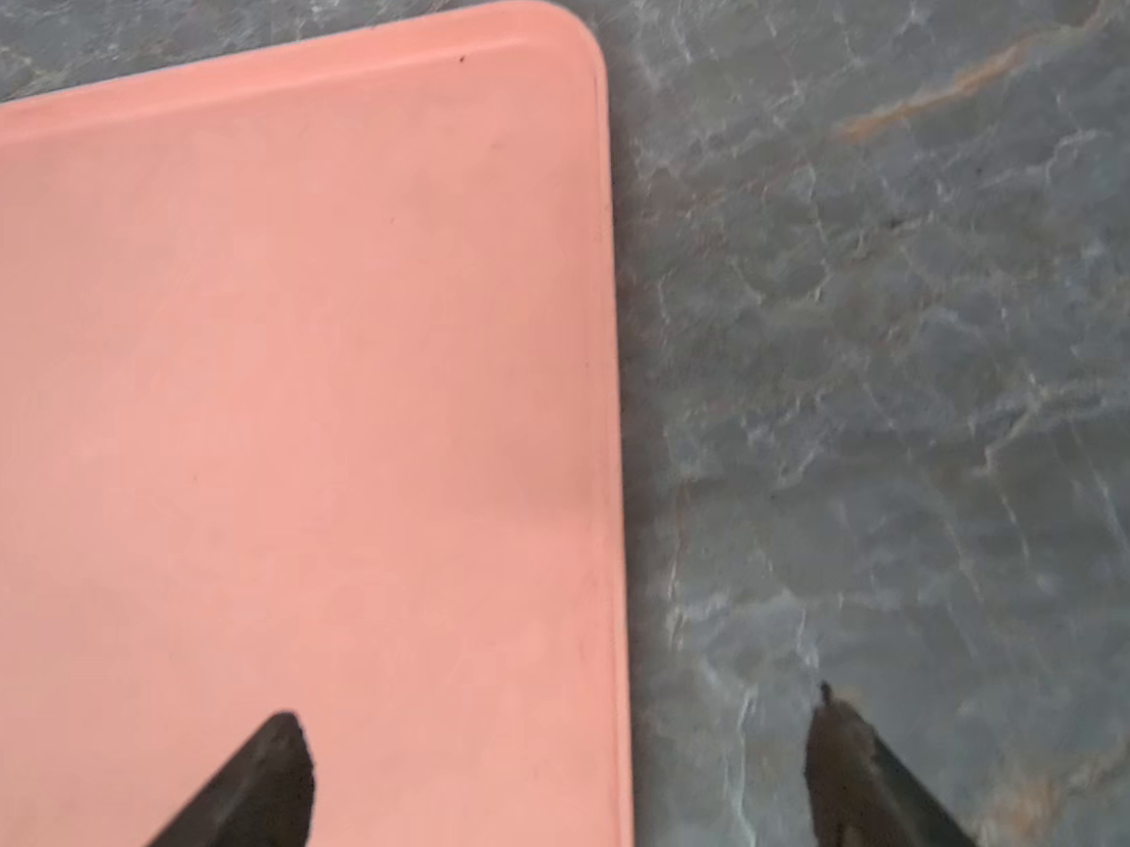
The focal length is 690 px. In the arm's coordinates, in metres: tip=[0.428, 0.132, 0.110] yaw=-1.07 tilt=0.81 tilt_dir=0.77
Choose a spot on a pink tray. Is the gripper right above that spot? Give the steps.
Pink tray: pixel (149, 447)
Where the gripper would land: (648, 674)
Offset right in the picture ~ -0.165 m
Offset up in the picture ~ 0.065 m
Picture right, in the arm's axes = (cos(yaw), sin(yaw)) = (cos(-1.07), sin(-1.07)) = (0.480, -0.877)
Picture up, in the arm's axes = (-sin(yaw), cos(yaw)) = (0.877, 0.480)
Move = offset right * picture right + offset up * picture up = -0.165 * (0.480, -0.877) + 0.065 * (0.877, 0.480) = (-0.022, 0.176) m
New position = tip + move = (0.428, 0.132) + (-0.022, 0.176) = (0.406, 0.308) m
Distance to move = sqrt((-0.022)**2 + 0.176**2) = 0.177 m
Lined up (within 0.02 m)? 0.177 >= 0.02, so no
